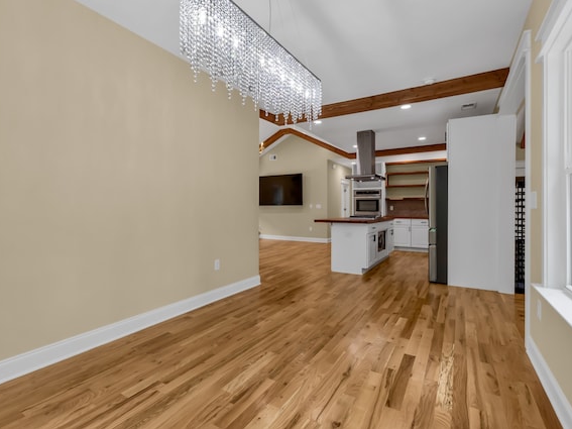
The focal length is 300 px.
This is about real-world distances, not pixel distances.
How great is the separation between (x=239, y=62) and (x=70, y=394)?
104 inches

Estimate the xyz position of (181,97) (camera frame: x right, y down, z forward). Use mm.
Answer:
(-1101, -1223, 3106)

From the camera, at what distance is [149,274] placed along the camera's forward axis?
281 cm

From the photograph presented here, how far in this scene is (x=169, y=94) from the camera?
2990mm

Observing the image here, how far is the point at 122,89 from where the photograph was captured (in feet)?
8.46

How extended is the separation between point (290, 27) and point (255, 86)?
64 cm

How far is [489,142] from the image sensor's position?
13.3 ft

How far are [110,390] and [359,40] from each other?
11.7 feet

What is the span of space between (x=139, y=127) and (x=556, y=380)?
11.4 feet

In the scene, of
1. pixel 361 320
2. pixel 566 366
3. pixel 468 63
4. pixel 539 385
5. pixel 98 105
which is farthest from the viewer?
pixel 468 63

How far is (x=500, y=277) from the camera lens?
13.1 ft

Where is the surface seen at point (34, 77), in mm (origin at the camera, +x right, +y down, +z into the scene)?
(-1749, -954, 2030)

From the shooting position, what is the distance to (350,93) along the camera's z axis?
4.46m

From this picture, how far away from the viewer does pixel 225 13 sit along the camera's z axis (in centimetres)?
222

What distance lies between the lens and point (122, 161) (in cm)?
259

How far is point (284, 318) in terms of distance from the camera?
3.00 metres

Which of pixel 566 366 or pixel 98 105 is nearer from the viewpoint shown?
pixel 566 366

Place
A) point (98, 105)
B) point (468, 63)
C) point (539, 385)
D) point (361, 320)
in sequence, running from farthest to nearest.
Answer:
point (468, 63)
point (361, 320)
point (98, 105)
point (539, 385)

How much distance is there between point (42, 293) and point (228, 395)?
59.2 inches

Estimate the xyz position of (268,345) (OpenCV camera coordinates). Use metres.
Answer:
(-0.14, 1.05, 2.41)

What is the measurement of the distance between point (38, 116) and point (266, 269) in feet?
13.0

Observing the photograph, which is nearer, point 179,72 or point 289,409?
point 289,409

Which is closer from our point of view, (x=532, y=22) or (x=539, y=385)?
(x=539, y=385)
